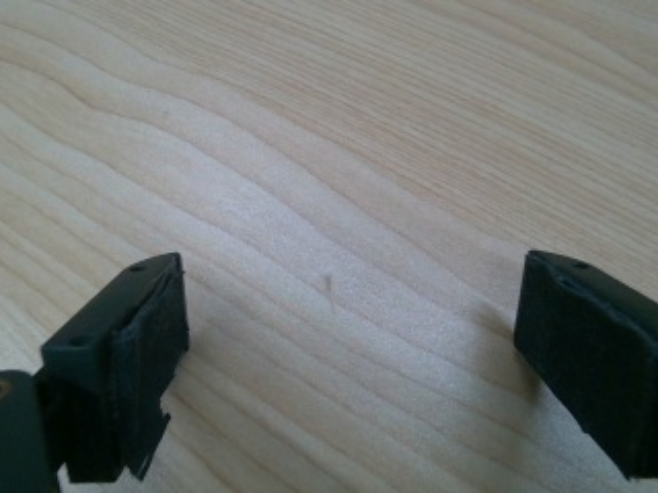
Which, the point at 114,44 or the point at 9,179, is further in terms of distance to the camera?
the point at 114,44

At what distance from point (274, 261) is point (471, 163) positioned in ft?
0.212

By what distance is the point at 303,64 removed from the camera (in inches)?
5.91

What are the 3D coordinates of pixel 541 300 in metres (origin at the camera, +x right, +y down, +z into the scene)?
(0.039, 0.010, 0.082)

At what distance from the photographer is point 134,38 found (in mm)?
154

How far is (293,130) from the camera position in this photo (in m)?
0.135

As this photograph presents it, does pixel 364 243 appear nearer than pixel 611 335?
No

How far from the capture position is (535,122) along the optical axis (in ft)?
0.460

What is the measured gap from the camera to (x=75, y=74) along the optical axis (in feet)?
0.472

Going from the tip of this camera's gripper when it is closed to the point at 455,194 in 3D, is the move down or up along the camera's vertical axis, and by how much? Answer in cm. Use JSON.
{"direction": "up", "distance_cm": 2.1}

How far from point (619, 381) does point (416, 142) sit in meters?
0.087

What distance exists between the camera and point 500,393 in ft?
0.327

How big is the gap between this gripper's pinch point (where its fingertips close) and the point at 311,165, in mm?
35

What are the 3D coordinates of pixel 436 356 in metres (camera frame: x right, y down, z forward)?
(0.025, 0.025, 0.103)

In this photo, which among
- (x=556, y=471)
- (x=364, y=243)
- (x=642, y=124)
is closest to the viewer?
(x=556, y=471)

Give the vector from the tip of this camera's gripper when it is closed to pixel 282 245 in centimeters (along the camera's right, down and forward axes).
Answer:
(-1.6, -0.7, 0.3)

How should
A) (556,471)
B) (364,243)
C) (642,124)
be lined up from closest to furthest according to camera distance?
(556,471)
(364,243)
(642,124)

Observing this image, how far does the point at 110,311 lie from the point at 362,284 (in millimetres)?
61

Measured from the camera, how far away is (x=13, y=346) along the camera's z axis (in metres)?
0.100

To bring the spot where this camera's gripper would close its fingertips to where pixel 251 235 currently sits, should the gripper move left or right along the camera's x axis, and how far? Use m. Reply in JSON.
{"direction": "left", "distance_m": 0.025}

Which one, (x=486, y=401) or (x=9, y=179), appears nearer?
(x=486, y=401)

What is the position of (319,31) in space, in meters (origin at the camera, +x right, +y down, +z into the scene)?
(-0.003, -0.077, 0.159)

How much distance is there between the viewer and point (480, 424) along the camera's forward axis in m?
0.096

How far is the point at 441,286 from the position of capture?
0.112m

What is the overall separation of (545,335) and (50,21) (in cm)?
18.6

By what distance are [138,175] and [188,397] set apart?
0.212 ft

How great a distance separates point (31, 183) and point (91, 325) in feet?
0.277
